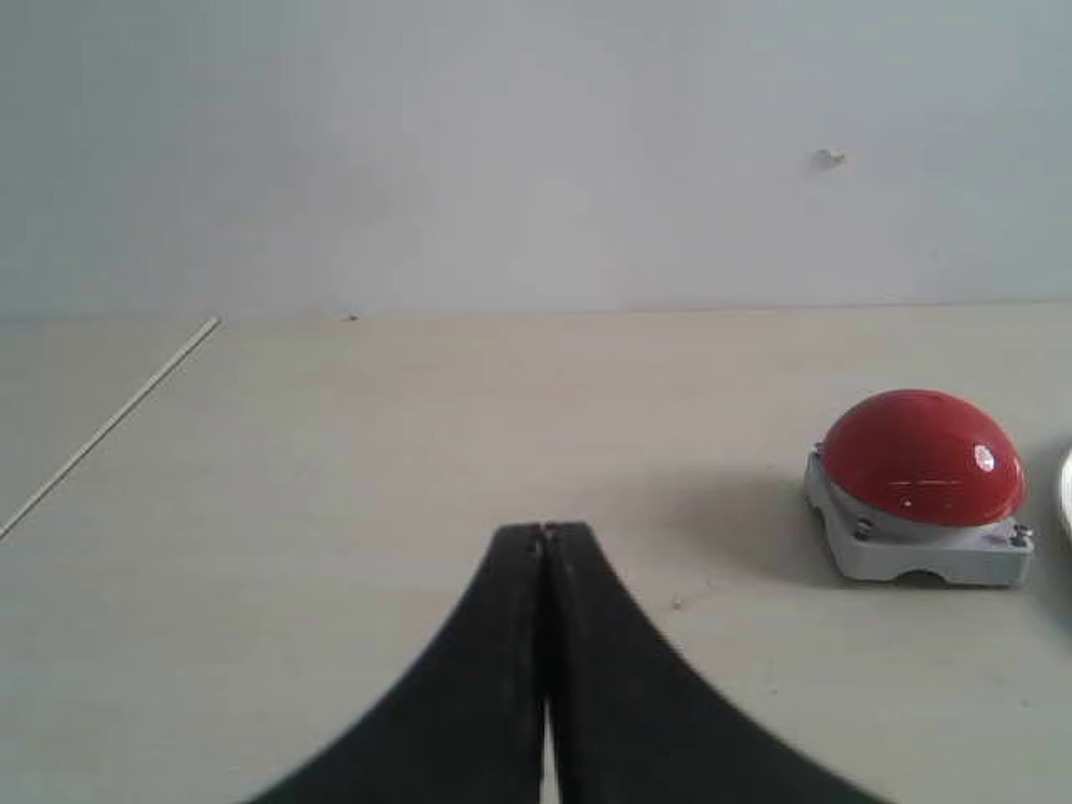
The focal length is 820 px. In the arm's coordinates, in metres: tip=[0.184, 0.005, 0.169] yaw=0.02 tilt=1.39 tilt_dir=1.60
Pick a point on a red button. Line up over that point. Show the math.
Red button: pixel (925, 461)
Spot straight below the gripper: below the image
Error right in the image ≈ 0.175 m
Error up in the image ≈ 0.222 m
Image right, in the arm's axes = (cos(yaw), sin(yaw)) = (cos(0.02), sin(0.02)) = (1.000, 0.020)
Image up, in the arm's axes = (-sin(yaw), cos(yaw)) = (-0.020, 1.000)
Move = error right × image right + error up × image up = 0.175 × (1.000, 0.020) + 0.222 × (-0.020, 1.000) = (0.171, 0.226) m
Goal = tip + move = (0.184, 0.005) + (0.171, 0.226) = (0.355, 0.231) m
Distance to move = √(0.171² + 0.226²) = 0.283 m
Lined up before moving (within 0.02 m)? 0.283 ≥ 0.02, so no
